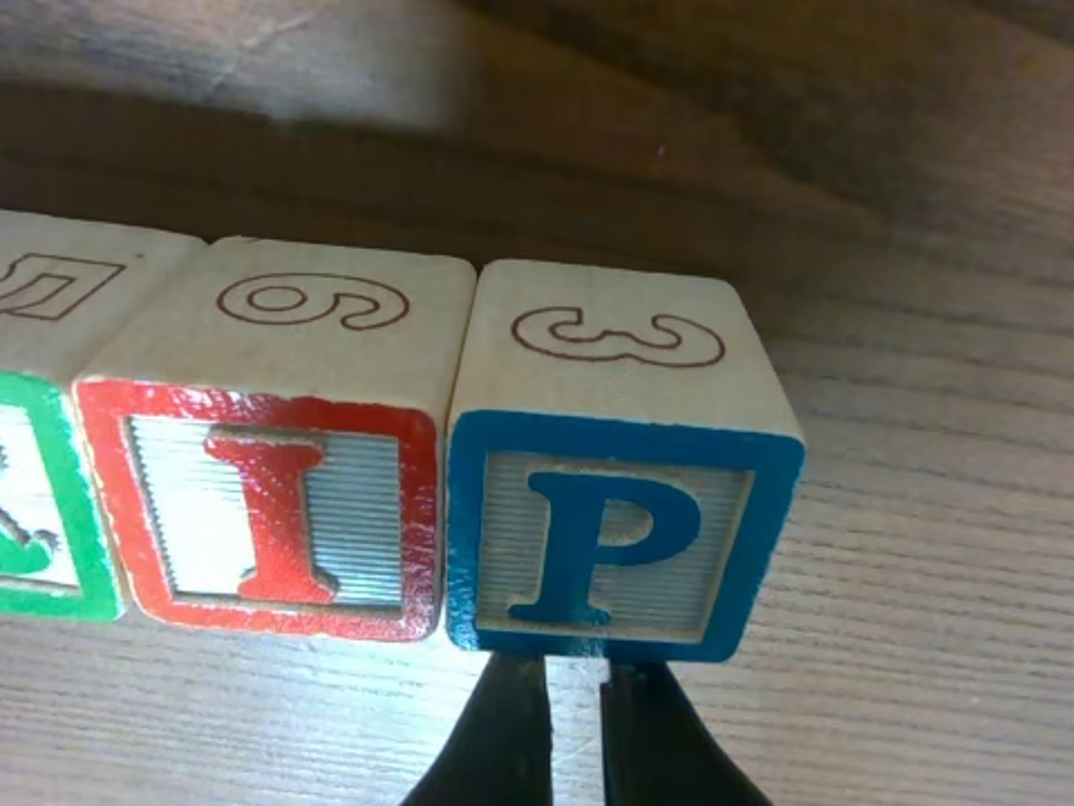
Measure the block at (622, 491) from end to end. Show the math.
Real size ≈ 4.0 cm
Edge pixels: (610, 655), (640, 273)
Apparent size = √((640 - 610)² + (655 - 273)²) = 383 px
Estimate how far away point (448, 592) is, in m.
0.07
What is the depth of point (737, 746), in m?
0.13
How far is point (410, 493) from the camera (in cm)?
6.1
